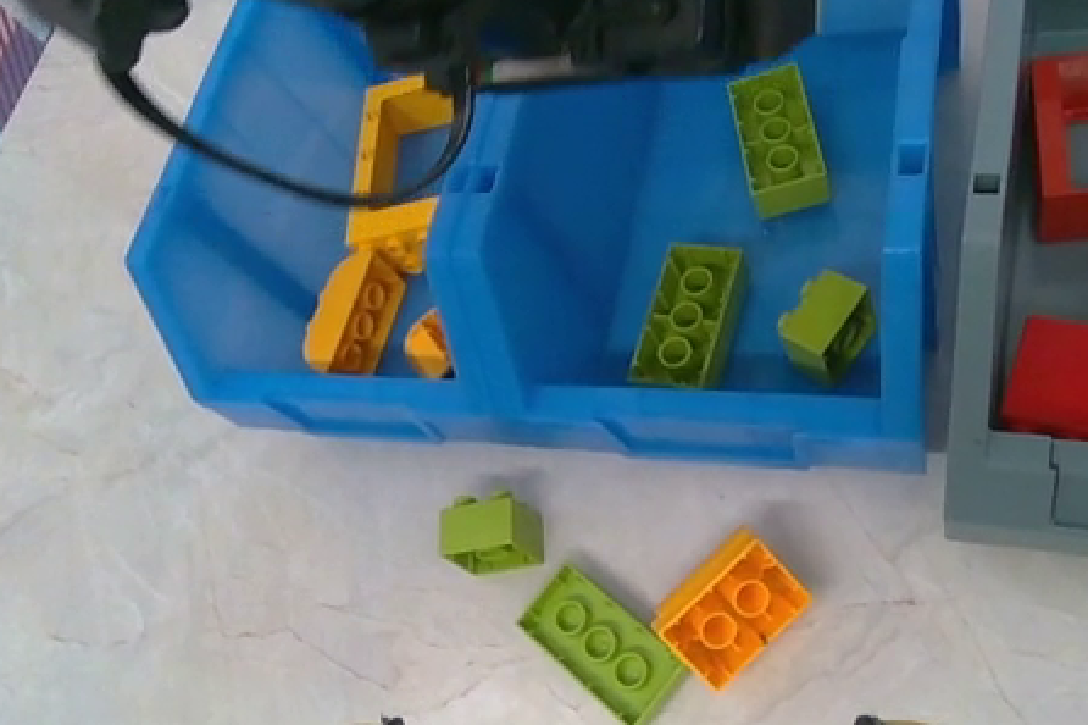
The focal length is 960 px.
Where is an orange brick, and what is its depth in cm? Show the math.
Location: (737, 601)
Endpoints: (682, 657), (777, 562)
Apparent span = √((777 − 682)² + (657 − 562)²) = 134 px
Actual span ≈ 4.7 cm
Distance = focal length × actual span / apparent span = 960 × 4.7 / 134 = 33.7 cm
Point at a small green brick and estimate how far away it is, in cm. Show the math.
Location: (576, 621)
Endpoints: (577, 676), (633, 616)
Apparent span = √((633 − 577)² + (676 − 616)²) = 82 px
Actual span ≈ 3.1 cm
Distance = focal length × actual span / apparent span = 960 × 3.1 / 82 = 36.3 cm
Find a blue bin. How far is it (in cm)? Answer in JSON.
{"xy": [569, 189], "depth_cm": 37.7}
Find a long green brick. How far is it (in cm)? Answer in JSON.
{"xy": [701, 291], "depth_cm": 38.4}
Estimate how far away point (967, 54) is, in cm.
41.9
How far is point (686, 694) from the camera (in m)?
0.350
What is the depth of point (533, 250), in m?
0.351
